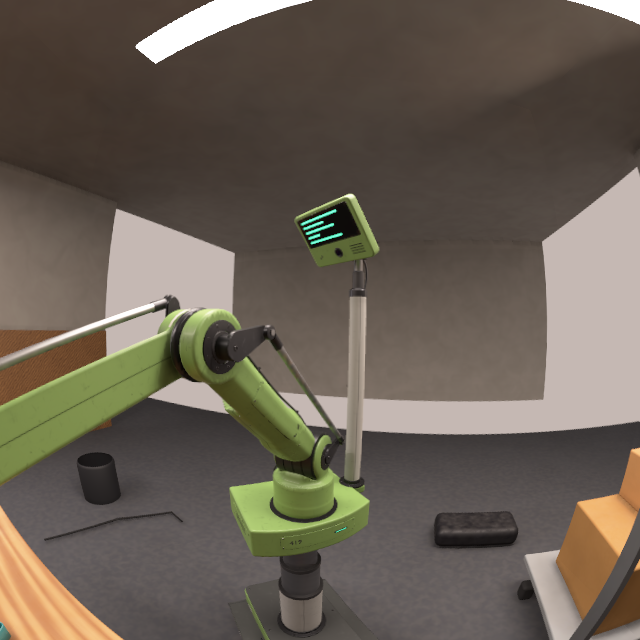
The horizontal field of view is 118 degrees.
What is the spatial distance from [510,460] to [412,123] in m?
3.493

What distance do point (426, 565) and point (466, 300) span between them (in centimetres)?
508.7

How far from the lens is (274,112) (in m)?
2.157

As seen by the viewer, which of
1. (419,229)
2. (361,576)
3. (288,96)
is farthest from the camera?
(419,229)

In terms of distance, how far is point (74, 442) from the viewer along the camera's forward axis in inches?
107.03

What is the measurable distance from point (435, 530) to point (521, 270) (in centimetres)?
539.7

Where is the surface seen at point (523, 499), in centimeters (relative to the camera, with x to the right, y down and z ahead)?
(170.1, 150.0, 190.3)

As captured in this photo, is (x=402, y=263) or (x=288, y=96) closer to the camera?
(x=288, y=96)

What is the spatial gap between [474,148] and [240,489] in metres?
3.273

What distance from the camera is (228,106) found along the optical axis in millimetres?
2023

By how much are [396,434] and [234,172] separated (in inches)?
152.69

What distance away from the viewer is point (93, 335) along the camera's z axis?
335.1cm

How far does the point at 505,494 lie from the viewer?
2.050m

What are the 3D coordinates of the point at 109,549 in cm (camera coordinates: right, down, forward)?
(-133.4, 145.5, 126.3)

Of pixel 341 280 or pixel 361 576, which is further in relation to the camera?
pixel 341 280

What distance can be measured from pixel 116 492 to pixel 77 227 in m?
3.198

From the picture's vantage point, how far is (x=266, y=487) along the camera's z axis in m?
0.911

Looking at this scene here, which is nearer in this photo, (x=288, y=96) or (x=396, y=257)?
(x=288, y=96)

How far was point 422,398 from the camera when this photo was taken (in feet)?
18.975

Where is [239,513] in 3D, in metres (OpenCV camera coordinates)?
(-0.235, 0.566, 0.767)

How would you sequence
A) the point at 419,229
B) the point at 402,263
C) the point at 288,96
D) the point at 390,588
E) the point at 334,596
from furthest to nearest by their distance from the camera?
1. the point at 402,263
2. the point at 419,229
3. the point at 288,96
4. the point at 390,588
5. the point at 334,596

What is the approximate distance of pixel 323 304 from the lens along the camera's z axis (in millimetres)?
6456

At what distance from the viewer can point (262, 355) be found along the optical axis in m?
6.856
